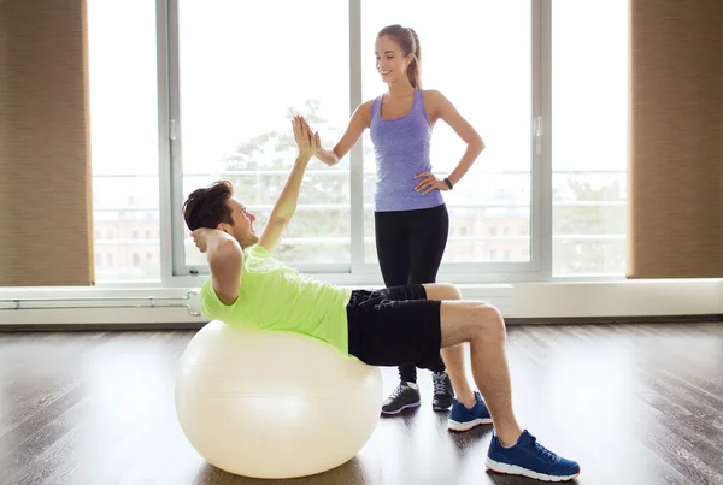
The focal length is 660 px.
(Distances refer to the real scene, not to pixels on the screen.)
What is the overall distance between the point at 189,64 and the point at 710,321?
148 inches

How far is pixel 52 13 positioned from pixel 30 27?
16 centimetres

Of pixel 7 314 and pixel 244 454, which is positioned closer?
pixel 244 454

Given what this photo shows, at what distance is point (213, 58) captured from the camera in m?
4.29

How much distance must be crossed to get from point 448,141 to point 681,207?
5.01 feet

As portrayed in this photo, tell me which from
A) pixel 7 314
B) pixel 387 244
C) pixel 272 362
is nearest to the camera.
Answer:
pixel 272 362

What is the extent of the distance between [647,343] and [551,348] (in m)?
0.56

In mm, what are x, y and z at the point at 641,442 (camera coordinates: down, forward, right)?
(624, 2055, 874)

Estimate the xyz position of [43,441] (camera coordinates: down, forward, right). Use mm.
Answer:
(645, 2137, -1030)

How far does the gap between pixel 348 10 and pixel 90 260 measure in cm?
227

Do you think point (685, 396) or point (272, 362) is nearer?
point (272, 362)

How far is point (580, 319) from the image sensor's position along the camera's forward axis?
4273 mm

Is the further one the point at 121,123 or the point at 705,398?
the point at 121,123

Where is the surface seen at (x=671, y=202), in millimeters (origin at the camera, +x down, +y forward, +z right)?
(-251, 4164, 1962)

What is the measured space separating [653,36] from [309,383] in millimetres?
3543

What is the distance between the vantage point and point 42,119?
161 inches

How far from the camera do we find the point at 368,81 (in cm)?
429

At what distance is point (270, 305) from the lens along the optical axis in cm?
174

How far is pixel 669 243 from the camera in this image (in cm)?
417

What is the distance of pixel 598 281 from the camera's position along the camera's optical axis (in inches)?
172

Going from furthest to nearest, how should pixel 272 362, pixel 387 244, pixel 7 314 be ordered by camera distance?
pixel 7 314 > pixel 387 244 > pixel 272 362

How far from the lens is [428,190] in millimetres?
2398

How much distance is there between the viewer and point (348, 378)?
5.77 ft
